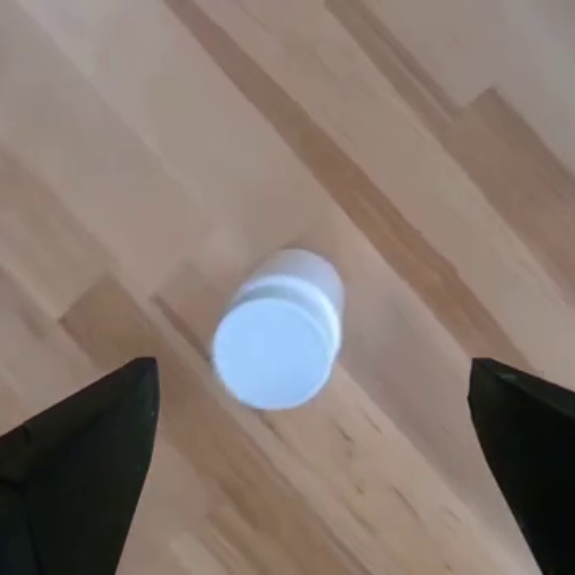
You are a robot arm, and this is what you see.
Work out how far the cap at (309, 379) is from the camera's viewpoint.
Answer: approximately 15.2 centimeters
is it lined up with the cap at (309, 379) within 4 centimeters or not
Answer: yep
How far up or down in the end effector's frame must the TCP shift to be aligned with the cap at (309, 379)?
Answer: down 2.3 centimeters
